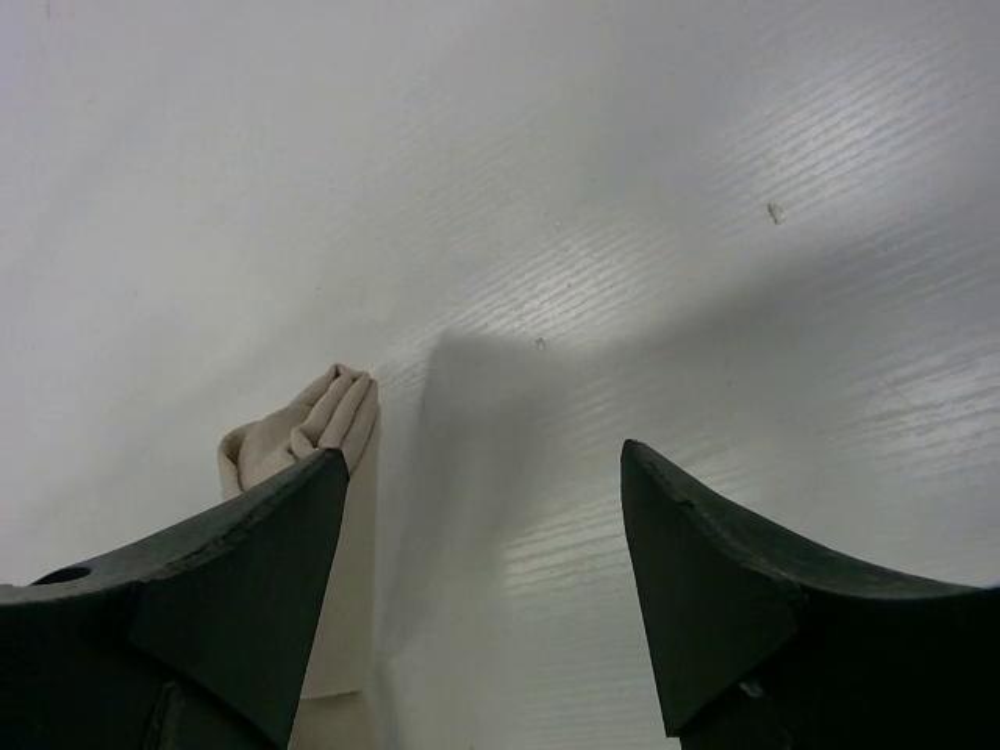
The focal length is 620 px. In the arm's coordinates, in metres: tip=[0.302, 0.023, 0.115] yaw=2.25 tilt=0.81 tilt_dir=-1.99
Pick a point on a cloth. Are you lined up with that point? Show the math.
Cloth: at (335, 414)
Spot straight below the gripper: (597, 392)
Error right in the image ≈ -0.075 m
Error up in the image ≈ -0.004 m
Image right, in the arm's axes = (cos(yaw), sin(yaw)) = (cos(2.25), sin(2.25)) = (-0.628, 0.778)
Image up, in the arm's axes = (-sin(yaw), cos(yaw)) = (-0.778, -0.628)
Move = error right × image right + error up × image up = -0.075 × (-0.628, 0.778) + (-0.004) × (-0.778, -0.628) = (0.050, -0.056) m
New position = tip + move = (0.302, 0.023) + (0.050, -0.056) = (0.352, -0.033) m
Length of the move = √(0.050² + (-0.056)²) = 0.075 m
Lined up (within 0.02 m)? 0.075 ≥ 0.02, so no
